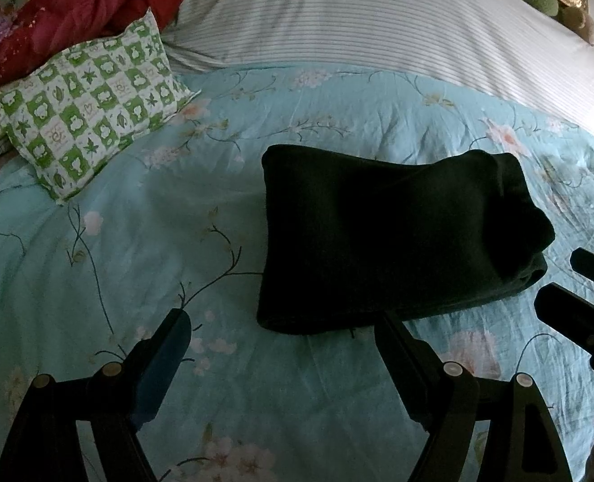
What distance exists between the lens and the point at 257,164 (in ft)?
1.016

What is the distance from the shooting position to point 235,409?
141 millimetres

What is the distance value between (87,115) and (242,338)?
37.9 centimetres

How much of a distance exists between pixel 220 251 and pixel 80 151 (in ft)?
0.908

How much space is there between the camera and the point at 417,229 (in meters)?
0.168

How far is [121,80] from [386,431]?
0.537m

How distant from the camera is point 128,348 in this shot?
0.165 meters

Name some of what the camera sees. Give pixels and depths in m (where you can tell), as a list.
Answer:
- small square pillow (94, 102): 0.293 m
- pants (396, 237): 0.169 m
- light blue bedspread (108, 250): 0.224 m
- striped white sheet (378, 8)

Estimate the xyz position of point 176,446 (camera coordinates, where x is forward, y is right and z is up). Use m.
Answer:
(0.120, -0.070, -0.123)

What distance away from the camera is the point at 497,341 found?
16.3 centimetres

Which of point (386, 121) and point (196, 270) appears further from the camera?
point (386, 121)

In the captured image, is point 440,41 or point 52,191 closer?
point 52,191

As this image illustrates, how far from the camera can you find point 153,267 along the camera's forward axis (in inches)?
8.54

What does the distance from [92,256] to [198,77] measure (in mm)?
477

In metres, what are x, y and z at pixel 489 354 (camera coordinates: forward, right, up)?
(0.158, 0.146, -0.084)

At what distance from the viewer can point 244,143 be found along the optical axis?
0.344m

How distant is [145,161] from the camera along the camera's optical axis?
315 mm

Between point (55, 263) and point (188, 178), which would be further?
point (188, 178)
